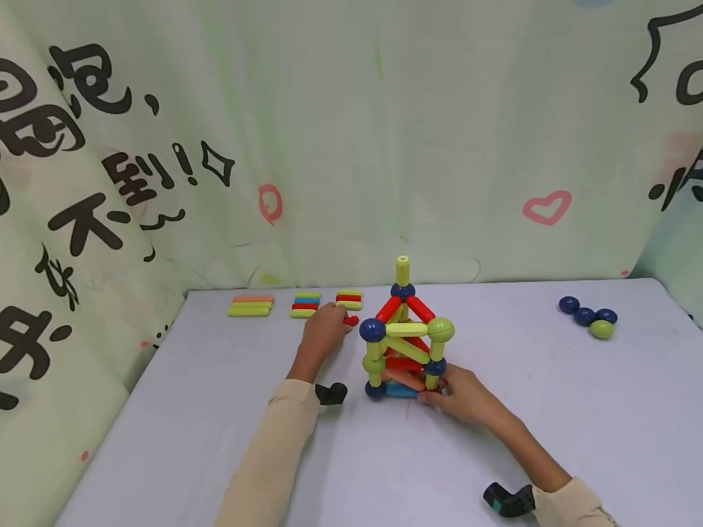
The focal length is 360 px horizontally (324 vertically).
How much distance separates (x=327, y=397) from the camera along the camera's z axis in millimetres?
521

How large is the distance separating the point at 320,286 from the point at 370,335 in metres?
0.356

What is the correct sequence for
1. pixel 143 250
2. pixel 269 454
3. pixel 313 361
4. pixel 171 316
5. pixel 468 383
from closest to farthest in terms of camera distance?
pixel 269 454, pixel 468 383, pixel 313 361, pixel 143 250, pixel 171 316

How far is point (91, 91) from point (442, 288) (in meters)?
0.724

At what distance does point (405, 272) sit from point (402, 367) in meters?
0.176

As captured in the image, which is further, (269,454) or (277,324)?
(277,324)

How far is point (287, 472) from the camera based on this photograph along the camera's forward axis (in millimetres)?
410

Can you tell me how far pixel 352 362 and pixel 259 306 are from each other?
0.821 feet

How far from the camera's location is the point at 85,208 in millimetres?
545

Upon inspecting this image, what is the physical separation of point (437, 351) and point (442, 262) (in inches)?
11.52

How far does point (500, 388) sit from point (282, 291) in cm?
46.7

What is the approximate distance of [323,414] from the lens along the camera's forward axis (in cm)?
56.2

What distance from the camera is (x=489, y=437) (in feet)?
1.674

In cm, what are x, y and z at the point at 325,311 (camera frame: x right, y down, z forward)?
(-4.6, 9.5, 63.9)

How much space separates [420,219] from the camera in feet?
2.198

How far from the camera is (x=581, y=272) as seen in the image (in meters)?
0.765

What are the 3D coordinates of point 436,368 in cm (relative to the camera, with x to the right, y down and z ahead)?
(11.8, 16.2, 49.8)

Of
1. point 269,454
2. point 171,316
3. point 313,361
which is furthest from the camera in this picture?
point 171,316

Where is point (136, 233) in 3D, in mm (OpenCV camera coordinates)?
(-375, -58, 622)

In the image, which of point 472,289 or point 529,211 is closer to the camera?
point 529,211

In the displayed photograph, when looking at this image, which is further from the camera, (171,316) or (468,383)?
(171,316)

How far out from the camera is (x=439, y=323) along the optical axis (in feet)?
1.472

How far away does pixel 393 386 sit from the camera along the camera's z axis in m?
0.564
